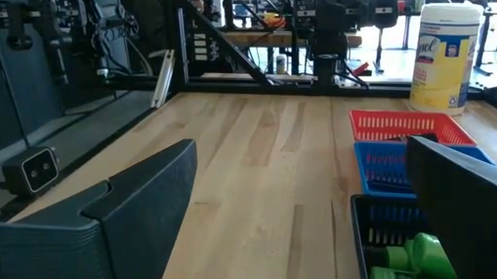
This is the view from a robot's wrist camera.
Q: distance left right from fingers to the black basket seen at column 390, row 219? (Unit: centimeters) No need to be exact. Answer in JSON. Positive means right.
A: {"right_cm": 10}
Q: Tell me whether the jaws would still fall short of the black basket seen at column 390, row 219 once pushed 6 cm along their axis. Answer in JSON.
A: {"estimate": true}
